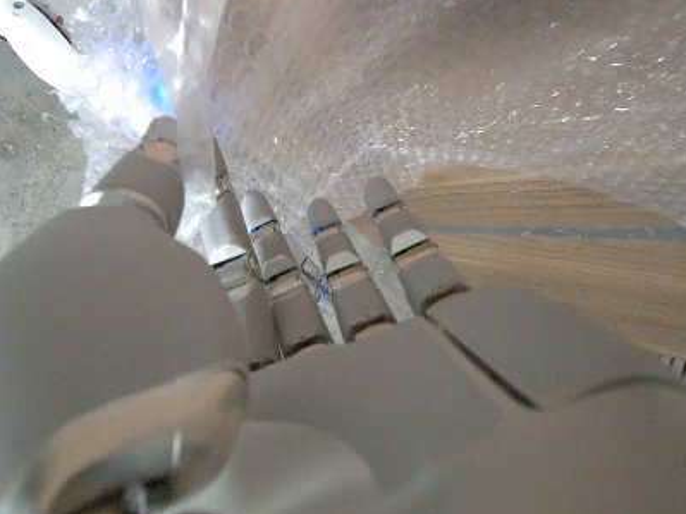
[request] which is deeper the spot at pixel <556, 239> or the spot at pixel <678, 253>
1: the spot at pixel <556, 239> 2: the spot at pixel <678, 253>
[reply] 1
[request] Given 300 millimetres, is the spot at pixel <14, 222> nearer the camera than that?
1: Yes 2: No
[reply] 2
[request] Work out how far the spot at pixel <633, 270> is from the camera's viewpoint.
1: 445 millimetres 2: 1874 millimetres 3: 914 millimetres 4: 3845 millimetres
[reply] 1
